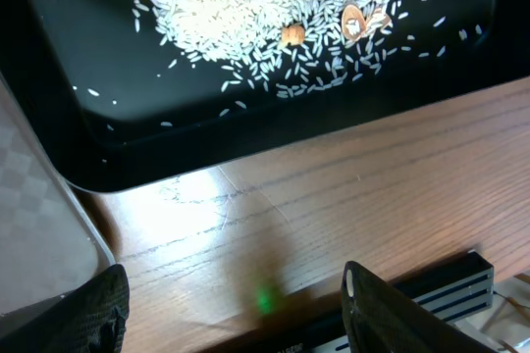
Your fingertips get to the black tray at 60,44 if you move the hand 9 cm left, 6 cm up and 10 cm forward.
